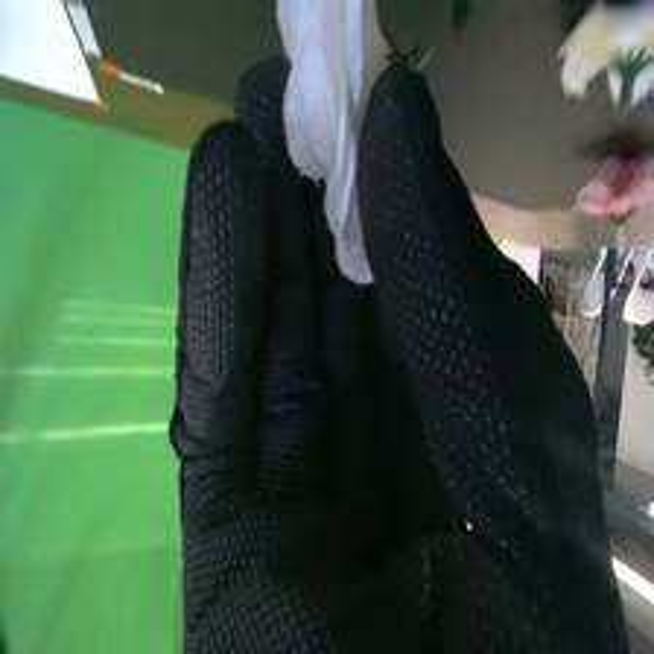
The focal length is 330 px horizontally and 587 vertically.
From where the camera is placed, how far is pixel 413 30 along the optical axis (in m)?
0.163

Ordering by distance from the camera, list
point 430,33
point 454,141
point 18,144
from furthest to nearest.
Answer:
point 18,144
point 454,141
point 430,33

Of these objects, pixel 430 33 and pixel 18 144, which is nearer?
pixel 430 33

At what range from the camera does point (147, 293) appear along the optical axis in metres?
1.025

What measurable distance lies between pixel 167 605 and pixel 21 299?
2.261 ft

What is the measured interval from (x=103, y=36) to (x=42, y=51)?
0.056 m

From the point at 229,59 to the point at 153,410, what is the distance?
1038 mm

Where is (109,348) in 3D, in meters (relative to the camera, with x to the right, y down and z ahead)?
(-0.661, 0.041, 0.981)

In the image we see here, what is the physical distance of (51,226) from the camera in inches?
35.44

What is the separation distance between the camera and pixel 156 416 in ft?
3.498

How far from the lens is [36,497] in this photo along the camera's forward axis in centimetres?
93.1

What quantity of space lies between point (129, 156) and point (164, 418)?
18.64 inches

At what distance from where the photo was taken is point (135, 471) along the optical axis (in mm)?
1050

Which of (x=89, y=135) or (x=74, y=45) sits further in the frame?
(x=89, y=135)

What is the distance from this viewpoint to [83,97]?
0.251 metres

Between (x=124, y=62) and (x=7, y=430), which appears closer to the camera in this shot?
(x=124, y=62)

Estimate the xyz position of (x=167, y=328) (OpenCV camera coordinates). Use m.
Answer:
(-0.525, 0.007, 1.065)

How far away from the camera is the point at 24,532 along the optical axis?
0.928 m

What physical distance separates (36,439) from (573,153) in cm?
123.4

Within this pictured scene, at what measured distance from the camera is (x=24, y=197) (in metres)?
0.875

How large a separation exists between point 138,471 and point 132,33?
1.072 metres

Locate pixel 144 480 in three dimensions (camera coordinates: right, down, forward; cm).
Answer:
(-60.2, 28.4, 106.4)

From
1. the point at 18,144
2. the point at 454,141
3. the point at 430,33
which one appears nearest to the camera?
the point at 430,33
